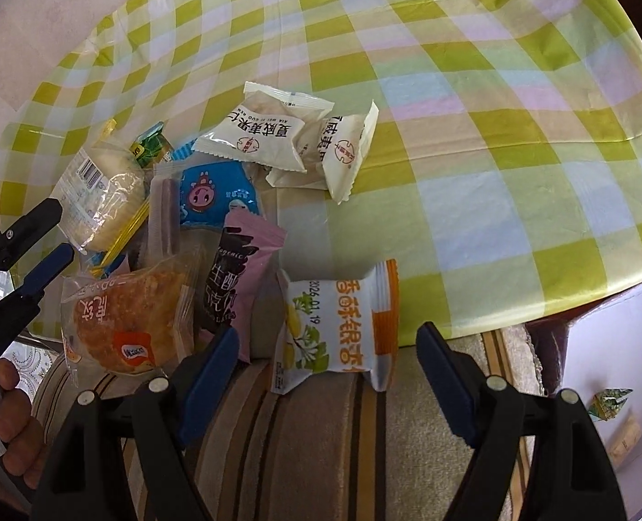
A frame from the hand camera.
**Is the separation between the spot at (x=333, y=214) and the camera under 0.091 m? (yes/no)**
No.

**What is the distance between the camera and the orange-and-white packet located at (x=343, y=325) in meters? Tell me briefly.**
The depth is 0.113 m.

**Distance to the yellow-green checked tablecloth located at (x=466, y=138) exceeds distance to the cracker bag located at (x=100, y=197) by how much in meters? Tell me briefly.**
I'd say 0.027 m.

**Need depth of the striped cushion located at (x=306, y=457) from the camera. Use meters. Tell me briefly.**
0.091 m from the camera.

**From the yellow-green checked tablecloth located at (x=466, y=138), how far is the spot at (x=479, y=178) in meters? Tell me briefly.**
Close to 0.034 m.

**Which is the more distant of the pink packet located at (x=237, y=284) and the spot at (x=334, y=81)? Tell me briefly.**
That would be the spot at (x=334, y=81).

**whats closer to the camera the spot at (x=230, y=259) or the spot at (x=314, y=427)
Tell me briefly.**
The spot at (x=314, y=427) is the nearer one.

